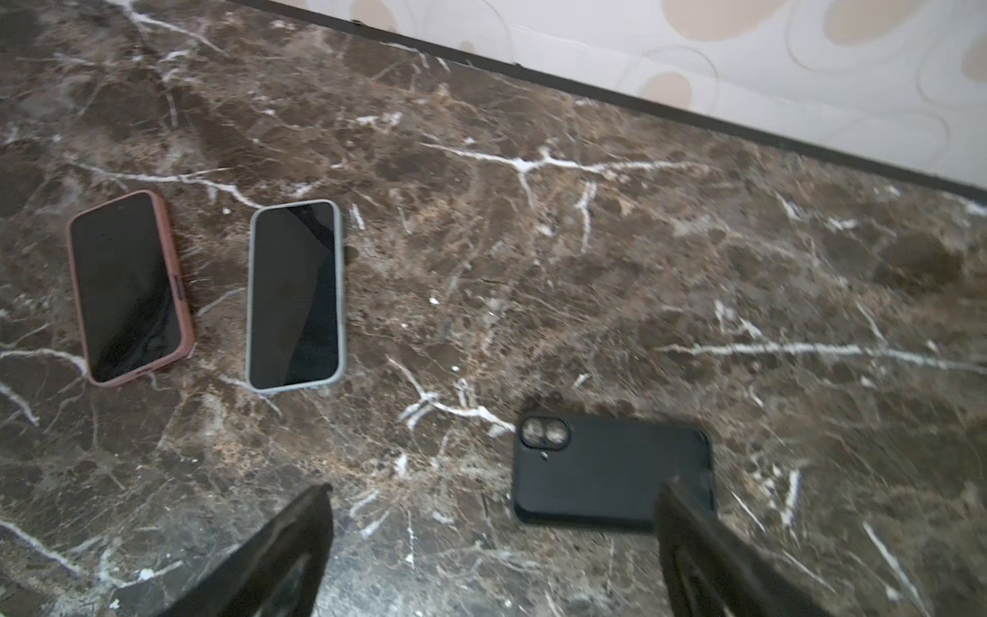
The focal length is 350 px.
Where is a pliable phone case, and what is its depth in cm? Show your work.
Location: (591, 481)
Edge pixels: (514, 463), (712, 479)
Size in the image = sqrt((712 - 514)^2 + (479 - 463)^2) = 199 px
Real size: about 14.8 cm
Depth = focal length * real size / size in the image = 350 * 14.8 / 199 = 26.0 cm
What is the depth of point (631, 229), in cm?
31.5
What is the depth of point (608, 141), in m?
0.340
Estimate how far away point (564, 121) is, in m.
0.346
